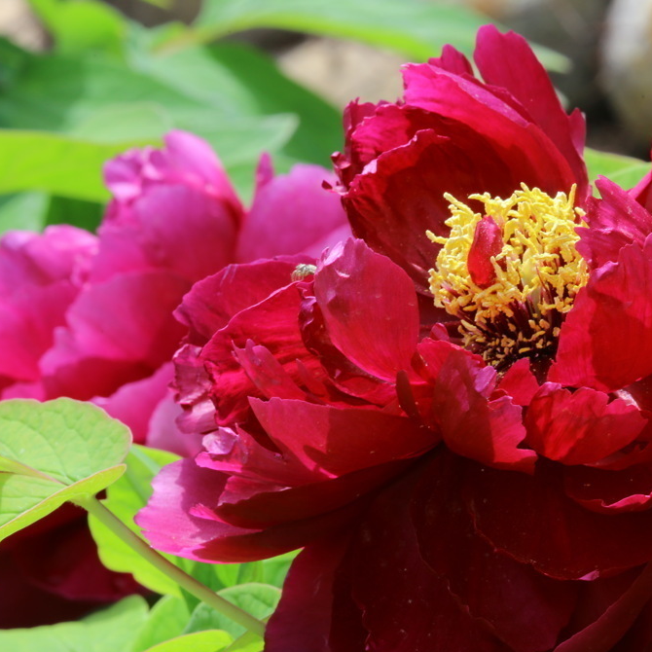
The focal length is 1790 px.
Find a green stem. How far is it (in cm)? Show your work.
Location: (171, 567)
Endpoints: (80, 502), (260, 635)
Span in pixels = √((260 − 80)² + (635 − 502)²) = 224 px
Real span ≈ 5.1 cm
Depth = focal length × real span / span in pixels = 1790 × 5.1 / 224 = 40.8 cm
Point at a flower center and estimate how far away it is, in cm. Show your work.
Location: (509, 271)
Endpoints: (490, 362), (529, 189)
Span in pixels = √((529 − 490)² + (362 − 189)²) = 177 px
Real span ≈ 4.1 cm
Depth = focal length × real span / span in pixels = 1790 × 4.1 / 177 = 41.5 cm
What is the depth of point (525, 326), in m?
0.412
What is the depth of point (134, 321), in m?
0.486
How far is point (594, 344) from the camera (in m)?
0.369
